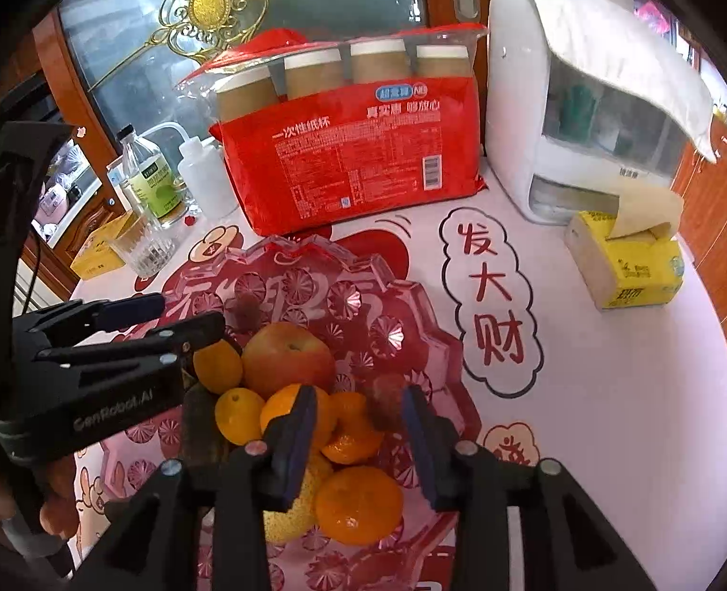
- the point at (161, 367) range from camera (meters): 0.084
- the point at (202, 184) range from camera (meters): 0.343
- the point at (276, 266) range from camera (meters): 0.226
